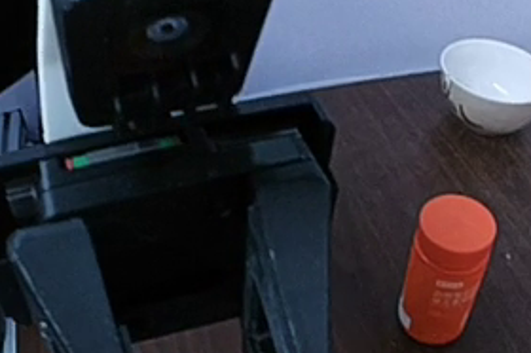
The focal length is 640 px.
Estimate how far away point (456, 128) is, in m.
0.628
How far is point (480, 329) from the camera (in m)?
0.469
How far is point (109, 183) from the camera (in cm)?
15.1
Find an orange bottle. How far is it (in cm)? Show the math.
Position in the image: (456, 236)
Opposite edges: (410, 262), (483, 278)
Size in pixels = sqrt((483 - 410)^2 + (278 - 262)^2) = 75 px
Physical size: about 5.0 cm
Distance = focal length * physical size / size in pixels = 640 * 5.0 / 75 = 42.7 cm
